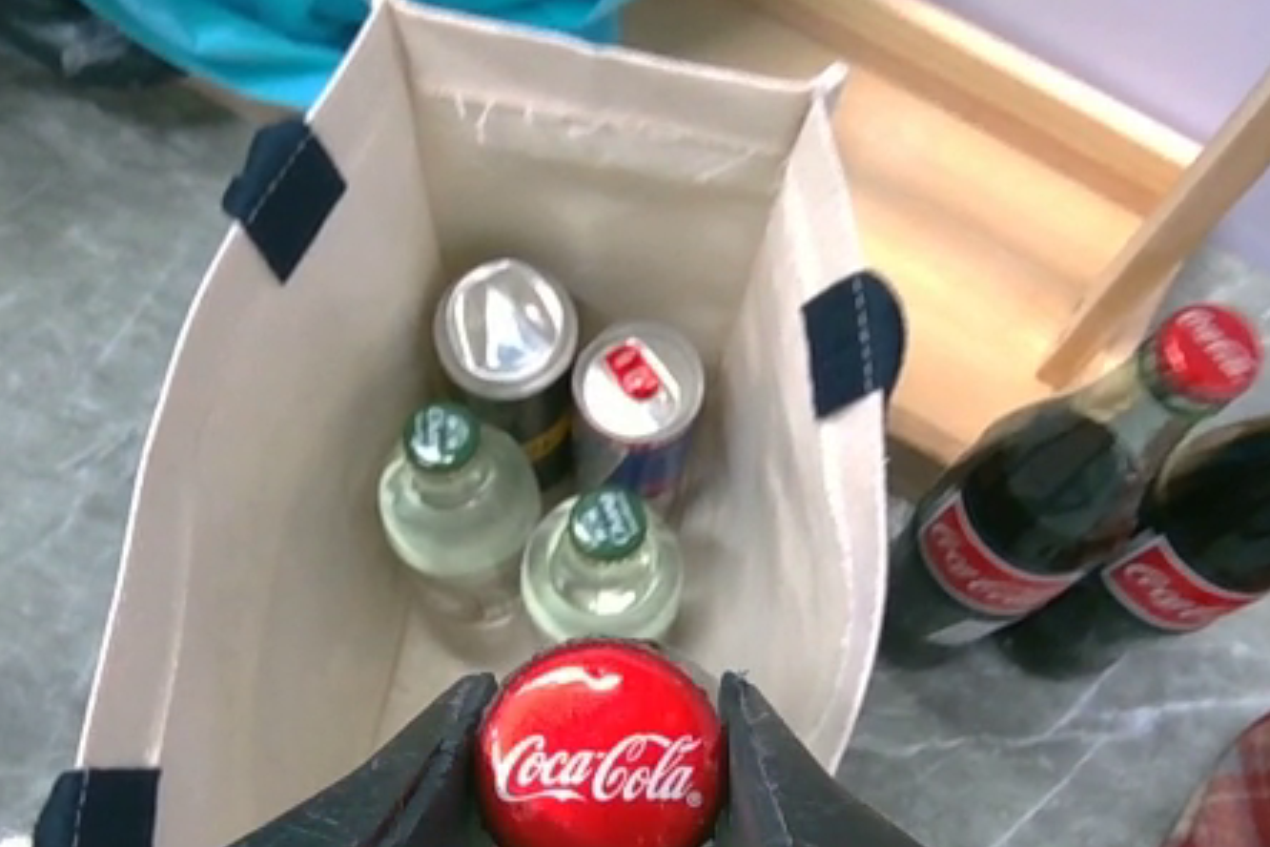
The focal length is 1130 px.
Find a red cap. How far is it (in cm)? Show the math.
Location: (602, 748)
Edge pixels: (479, 768), (722, 768)
Span in pixels = 722 − 479 = 243 px
True span ≈ 2.6 cm
Depth = focal length × true span / span in pixels = 1130 × 2.6 / 243 = 12.1 cm
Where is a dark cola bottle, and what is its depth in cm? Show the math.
Location: (1039, 499)
Edge pixels: (1011, 415), (1112, 550)
Span in pixels = √((1112 − 1011)² + (550 − 415)²) = 169 px
True span ≈ 5.7 cm
Depth = focal length × true span / span in pixels = 1130 × 5.7 / 169 = 38.1 cm
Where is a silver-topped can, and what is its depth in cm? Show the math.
Location: (504, 324)
Edge pixels: (447, 373), (567, 373)
Span in pixels = 567 − 447 = 120 px
True span ≈ 4.6 cm
Depth = focal length × true span / span in pixels = 1130 × 4.6 / 120 = 43.3 cm
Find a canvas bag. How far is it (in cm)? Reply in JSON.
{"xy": [676, 190], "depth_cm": 38.8}
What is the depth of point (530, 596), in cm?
44.0
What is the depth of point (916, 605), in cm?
47.4
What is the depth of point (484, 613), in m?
0.512
